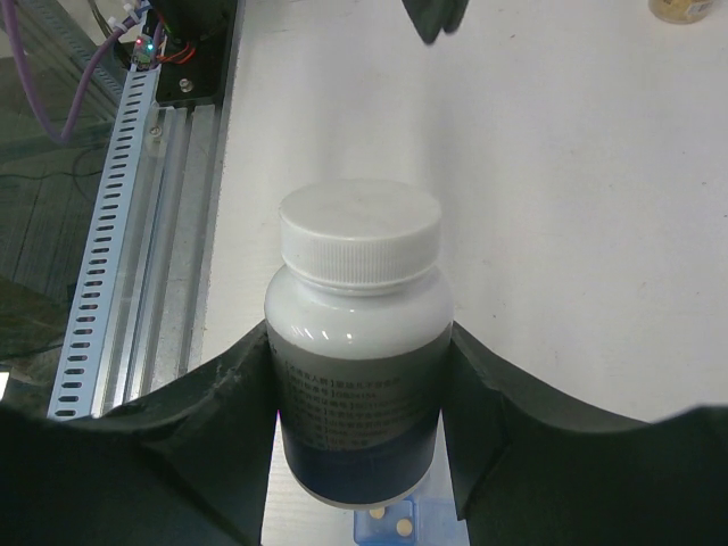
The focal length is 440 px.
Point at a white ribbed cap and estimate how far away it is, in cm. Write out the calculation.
Pixel: (360, 233)
Edges: (281, 234), (439, 234)
Span in pixels = 439 - 281 = 158 px
Real span ~ 3.6 cm
Distance from the camera = focal length * real span / span in pixels = 440 * 3.6 / 158 = 10.0 cm
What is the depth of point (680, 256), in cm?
32.1
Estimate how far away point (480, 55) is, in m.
0.41
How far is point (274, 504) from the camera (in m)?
0.30
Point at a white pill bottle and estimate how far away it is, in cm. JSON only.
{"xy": [360, 306], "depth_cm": 9.8}
